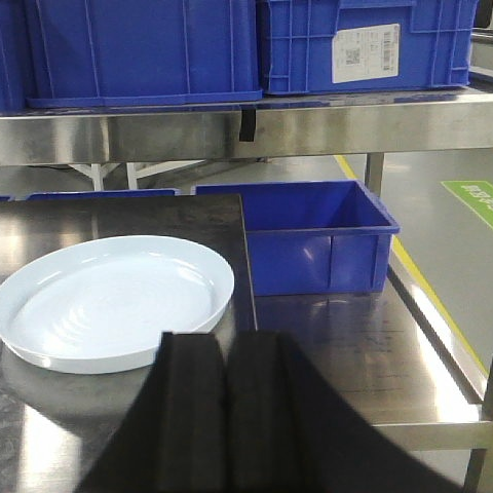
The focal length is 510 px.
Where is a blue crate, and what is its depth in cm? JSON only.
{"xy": [367, 77], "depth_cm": 76.4}
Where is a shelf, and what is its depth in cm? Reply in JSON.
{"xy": [203, 123], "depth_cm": 59.3}
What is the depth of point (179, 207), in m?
0.590
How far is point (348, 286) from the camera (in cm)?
114.1
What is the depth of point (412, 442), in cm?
80.0
